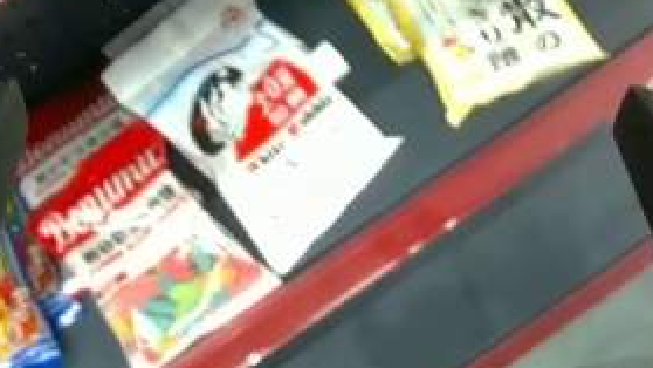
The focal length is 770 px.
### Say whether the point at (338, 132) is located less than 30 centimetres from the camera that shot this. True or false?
false

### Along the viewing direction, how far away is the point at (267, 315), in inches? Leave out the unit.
23

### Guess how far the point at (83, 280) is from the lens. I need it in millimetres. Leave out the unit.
583

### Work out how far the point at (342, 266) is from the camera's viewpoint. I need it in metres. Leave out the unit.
0.59

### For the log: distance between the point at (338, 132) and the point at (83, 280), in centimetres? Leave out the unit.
23

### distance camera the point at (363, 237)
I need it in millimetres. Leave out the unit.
591

